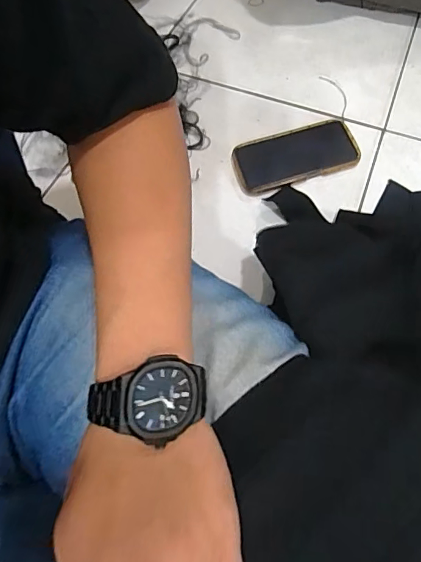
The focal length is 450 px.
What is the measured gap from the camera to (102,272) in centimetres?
29.6

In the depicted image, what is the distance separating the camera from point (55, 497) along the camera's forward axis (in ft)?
1.252

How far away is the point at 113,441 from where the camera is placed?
0.903 feet

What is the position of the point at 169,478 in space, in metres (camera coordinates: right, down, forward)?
(-0.015, 0.089, 0.272)

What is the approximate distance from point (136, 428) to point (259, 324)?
12.9 centimetres

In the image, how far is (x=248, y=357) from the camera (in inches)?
13.59

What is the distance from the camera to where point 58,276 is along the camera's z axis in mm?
387

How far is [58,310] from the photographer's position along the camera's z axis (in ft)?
1.236

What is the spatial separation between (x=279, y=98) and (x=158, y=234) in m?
0.429

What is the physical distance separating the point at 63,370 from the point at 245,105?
0.439 metres

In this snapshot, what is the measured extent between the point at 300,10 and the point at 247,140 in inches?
11.84

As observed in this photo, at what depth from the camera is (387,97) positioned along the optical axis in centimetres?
58.9

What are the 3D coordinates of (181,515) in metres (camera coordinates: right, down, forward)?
(-0.008, 0.104, 0.268)

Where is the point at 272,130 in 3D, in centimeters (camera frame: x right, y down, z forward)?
(9.0, -22.5, 60.1)

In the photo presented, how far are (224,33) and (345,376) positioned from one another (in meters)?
0.600

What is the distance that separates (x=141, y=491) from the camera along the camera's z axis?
267 mm

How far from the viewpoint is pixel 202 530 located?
26.9 cm

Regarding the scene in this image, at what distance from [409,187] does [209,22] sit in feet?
1.458
